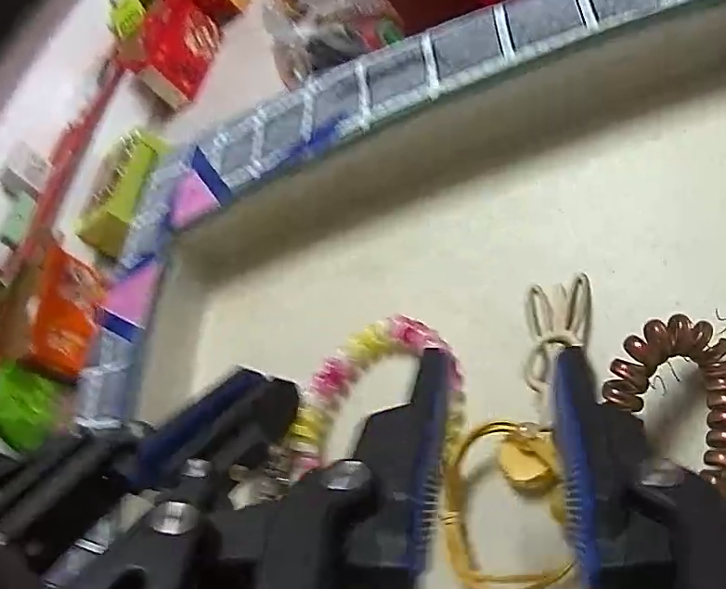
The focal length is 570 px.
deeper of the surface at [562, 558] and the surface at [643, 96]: surface at [643, 96]
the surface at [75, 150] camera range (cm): 177.4
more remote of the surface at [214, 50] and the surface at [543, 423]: surface at [214, 50]
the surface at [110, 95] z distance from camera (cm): 190.8
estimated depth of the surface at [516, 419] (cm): 16.9
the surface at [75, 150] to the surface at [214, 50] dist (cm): 76.4
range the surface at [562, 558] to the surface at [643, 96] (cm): 16.0
